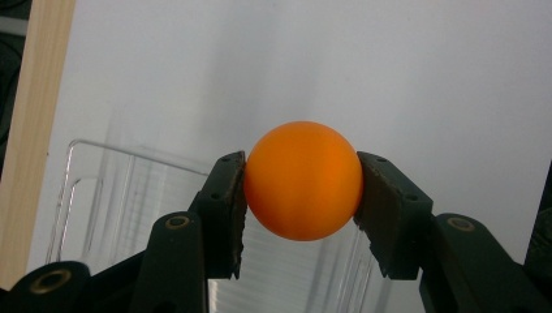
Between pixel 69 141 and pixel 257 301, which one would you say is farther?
pixel 69 141

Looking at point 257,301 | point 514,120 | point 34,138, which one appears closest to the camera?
point 514,120

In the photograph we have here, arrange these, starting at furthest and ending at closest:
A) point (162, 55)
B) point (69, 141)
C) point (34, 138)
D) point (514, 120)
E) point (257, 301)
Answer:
1. point (34, 138)
2. point (69, 141)
3. point (162, 55)
4. point (257, 301)
5. point (514, 120)

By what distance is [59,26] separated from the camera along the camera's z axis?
0.360 metres

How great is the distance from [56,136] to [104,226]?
0.128 metres

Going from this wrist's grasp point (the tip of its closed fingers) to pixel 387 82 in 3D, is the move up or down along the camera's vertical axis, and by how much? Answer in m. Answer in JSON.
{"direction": "up", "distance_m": 0.074}

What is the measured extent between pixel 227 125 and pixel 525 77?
26.4 cm

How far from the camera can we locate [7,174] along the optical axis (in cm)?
38.2

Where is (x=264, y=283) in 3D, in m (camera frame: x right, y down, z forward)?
(-0.011, 0.126, 0.281)

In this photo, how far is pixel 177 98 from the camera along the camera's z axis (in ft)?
0.999

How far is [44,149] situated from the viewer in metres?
0.354

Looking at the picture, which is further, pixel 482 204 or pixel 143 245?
pixel 143 245

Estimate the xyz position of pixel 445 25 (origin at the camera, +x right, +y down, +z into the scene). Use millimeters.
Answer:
(148, -114, 244)

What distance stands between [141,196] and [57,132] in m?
0.142

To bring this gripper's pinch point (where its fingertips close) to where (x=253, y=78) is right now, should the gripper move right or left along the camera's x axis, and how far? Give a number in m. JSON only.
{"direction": "left", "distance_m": 0.033}

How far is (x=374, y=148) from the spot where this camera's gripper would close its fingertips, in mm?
166

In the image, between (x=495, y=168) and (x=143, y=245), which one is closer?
(x=495, y=168)

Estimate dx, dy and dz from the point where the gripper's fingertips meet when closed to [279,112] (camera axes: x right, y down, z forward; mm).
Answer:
(-7, -50, 165)

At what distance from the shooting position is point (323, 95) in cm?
26.8

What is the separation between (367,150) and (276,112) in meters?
0.094

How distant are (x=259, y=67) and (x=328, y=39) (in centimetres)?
7.1

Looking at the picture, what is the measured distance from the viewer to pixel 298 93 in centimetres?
27.4

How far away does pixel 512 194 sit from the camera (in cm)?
23.2

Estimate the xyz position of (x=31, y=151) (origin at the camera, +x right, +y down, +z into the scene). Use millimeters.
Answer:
(-317, -6, 363)

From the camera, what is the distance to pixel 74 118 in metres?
0.337

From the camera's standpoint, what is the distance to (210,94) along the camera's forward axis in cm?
29.5

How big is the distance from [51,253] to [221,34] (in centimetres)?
33.4
